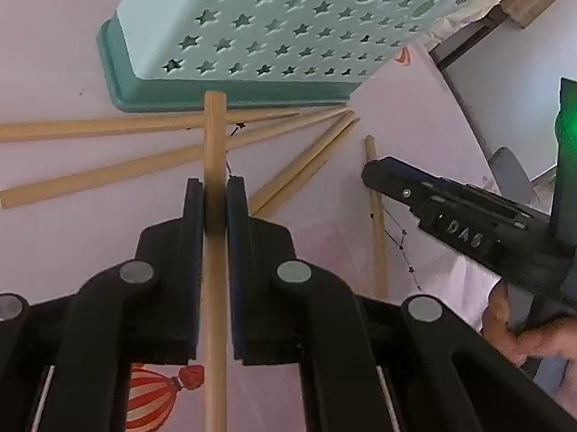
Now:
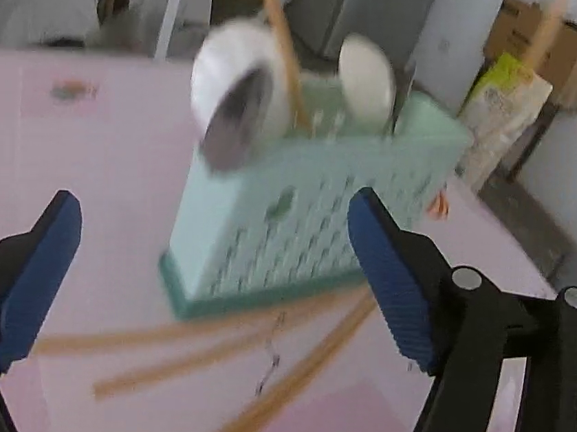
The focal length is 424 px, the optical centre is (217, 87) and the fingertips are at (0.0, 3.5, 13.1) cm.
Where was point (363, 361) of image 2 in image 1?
[331, 197]
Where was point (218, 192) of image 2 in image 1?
out of view
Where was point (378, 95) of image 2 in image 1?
out of view
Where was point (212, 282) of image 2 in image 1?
[171, 56]
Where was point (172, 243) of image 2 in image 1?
[120, 13]
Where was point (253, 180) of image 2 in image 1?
out of view
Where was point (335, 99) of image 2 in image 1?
out of view
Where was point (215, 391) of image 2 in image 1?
[155, 210]
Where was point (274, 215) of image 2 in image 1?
out of view
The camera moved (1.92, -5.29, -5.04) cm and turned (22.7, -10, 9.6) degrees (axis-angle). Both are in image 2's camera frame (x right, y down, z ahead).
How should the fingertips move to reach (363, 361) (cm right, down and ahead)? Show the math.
In image 1: (331, 197)
Lens distortion: too large to triangulate
Depth ≈ 23.6 cm
Right of the camera ≈ 10.2 cm
Down from the camera ≈ 19.0 cm
From the fingertips = (right, down, depth) − fingertips = (10.2, 19.0, 23.6) − (0.0, 3.5, 13.1) = (10.2, 15.5, 10.5) cm
Is that point where the fingertips would close? no
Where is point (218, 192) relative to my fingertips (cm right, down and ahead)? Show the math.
In image 1: out of view, so can't triangulate
Depth ≈ 20.0 cm
Right of the camera ≈ 0.1 cm
Down from the camera ≈ 5.1 cm
From the fingertips = (right, down, depth) − fingertips = (0.1, 5.1, 20.0) − (0.0, 3.5, 13.1) = (0.1, 1.6, 6.9) cm
Is that point where the fingertips would close? no
